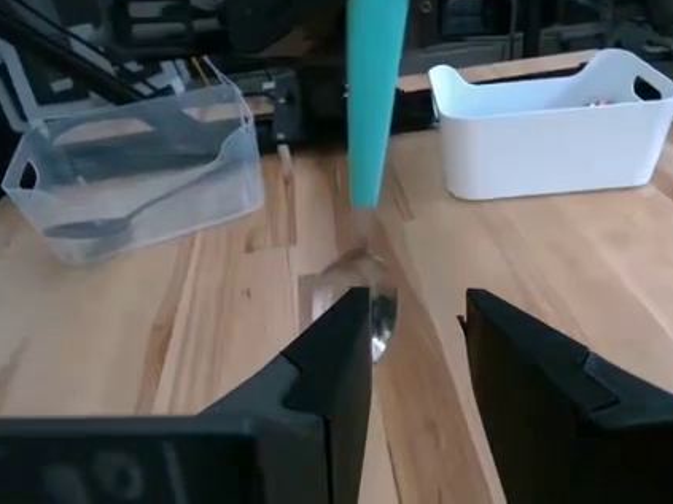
- so is the teal handle left of the tool tip or what
Reply YES or NO.
- YES.
- how far forward along the approach axis is the teal handle relative to the finger tips
Report lengths in meters. Roughly is fine.
- About 0.07m.
